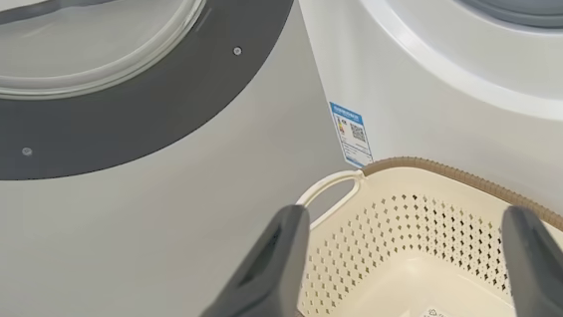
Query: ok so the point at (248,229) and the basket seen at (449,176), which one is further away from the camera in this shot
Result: The point at (248,229).
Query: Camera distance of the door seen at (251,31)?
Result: Roughly 18.6 inches.
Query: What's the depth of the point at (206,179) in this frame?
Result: Roughly 32.8 inches.
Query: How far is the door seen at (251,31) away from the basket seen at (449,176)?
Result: Roughly 9.7 inches.
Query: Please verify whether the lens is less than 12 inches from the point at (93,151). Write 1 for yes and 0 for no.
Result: 0
